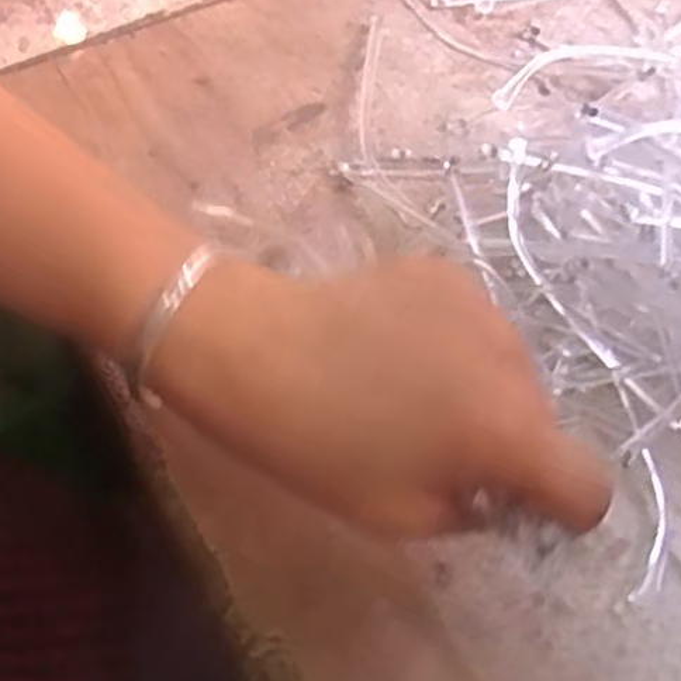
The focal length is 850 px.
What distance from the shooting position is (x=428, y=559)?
35.3 cm

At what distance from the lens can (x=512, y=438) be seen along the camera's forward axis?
0.26m

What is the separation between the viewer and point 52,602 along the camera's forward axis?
44.2cm

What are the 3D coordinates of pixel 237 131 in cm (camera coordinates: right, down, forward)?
(-5.7, -11.3, 45.7)

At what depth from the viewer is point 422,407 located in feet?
0.85

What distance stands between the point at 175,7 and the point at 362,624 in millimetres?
367

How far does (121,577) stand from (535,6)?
42.2 centimetres

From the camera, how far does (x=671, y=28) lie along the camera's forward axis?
1.820 feet

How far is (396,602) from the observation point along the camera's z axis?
1.126 ft

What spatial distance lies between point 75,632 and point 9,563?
0.171 ft

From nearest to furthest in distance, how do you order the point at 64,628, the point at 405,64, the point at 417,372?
the point at 417,372, the point at 64,628, the point at 405,64

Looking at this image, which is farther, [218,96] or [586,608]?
[218,96]

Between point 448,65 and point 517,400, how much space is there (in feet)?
1.04

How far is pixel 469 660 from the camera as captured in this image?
0.34 metres

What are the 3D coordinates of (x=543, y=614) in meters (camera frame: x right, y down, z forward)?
(0.076, 0.107, 0.353)

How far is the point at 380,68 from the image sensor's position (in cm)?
50.6

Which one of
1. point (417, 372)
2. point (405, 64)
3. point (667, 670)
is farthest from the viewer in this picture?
point (405, 64)

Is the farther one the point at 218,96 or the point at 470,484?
the point at 218,96

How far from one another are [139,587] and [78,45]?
310 mm

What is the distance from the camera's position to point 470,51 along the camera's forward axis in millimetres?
529

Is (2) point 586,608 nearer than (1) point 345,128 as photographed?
Yes

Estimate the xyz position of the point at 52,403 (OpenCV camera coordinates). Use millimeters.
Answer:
(-273, 60, 773)
